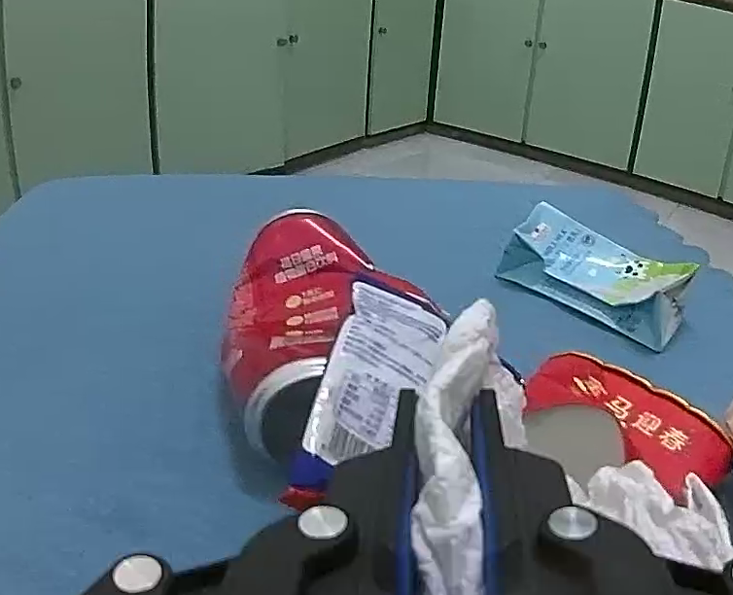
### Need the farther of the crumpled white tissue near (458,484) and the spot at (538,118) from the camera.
The spot at (538,118).

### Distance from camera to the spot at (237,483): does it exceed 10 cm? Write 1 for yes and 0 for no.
1

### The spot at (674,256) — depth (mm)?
382 mm.

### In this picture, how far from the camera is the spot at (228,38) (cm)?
163.2 cm.

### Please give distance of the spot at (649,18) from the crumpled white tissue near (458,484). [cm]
221.7 cm.

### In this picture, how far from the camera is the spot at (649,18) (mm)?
1794 mm.

